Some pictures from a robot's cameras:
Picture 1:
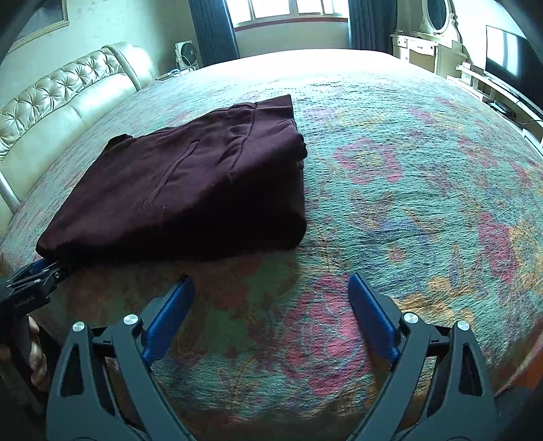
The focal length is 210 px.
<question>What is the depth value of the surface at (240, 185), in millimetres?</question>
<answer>118 mm</answer>
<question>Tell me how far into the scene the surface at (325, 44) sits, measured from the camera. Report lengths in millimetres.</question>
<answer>1910 mm</answer>
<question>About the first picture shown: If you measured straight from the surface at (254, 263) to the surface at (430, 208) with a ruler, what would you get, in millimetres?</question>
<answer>149 mm</answer>
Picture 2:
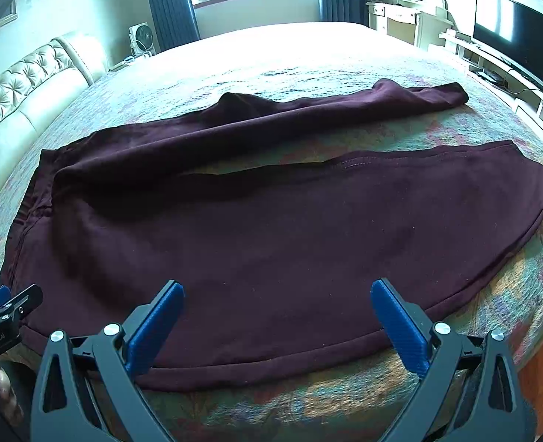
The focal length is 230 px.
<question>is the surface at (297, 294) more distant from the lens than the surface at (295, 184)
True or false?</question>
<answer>False</answer>
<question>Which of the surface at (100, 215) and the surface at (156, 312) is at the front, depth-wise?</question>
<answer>The surface at (156, 312)</answer>
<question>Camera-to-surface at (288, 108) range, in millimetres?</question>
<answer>233 mm</answer>
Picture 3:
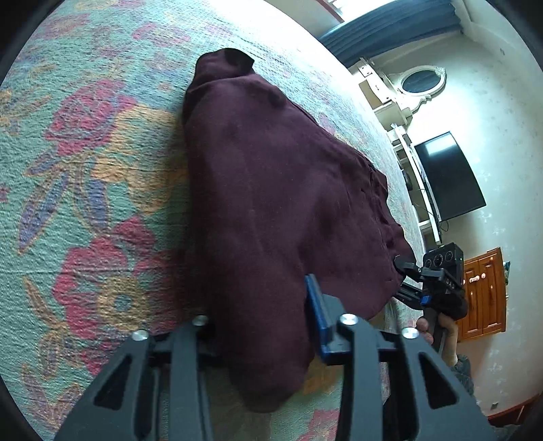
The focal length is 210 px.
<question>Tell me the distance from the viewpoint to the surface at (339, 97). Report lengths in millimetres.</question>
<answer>418 mm</answer>
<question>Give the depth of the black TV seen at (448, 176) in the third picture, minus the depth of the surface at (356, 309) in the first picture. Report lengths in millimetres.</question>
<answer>1202 mm</answer>
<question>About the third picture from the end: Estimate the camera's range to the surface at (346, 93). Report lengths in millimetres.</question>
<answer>320 mm</answer>
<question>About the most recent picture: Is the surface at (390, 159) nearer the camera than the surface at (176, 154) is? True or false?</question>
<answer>False</answer>
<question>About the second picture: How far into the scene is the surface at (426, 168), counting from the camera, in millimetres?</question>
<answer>156 mm</answer>
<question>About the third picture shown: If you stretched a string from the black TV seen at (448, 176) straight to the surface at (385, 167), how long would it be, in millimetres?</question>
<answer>1511 mm</answer>
